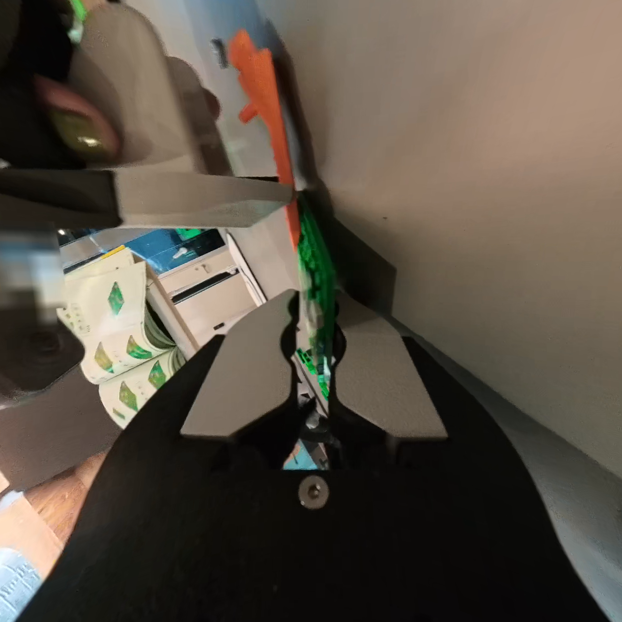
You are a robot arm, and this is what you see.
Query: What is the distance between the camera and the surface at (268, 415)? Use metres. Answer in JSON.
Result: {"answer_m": 0.067}
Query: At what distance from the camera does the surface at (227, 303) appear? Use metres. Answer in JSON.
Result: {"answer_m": 3.820}
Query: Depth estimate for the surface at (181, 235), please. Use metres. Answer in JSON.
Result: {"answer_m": 3.596}
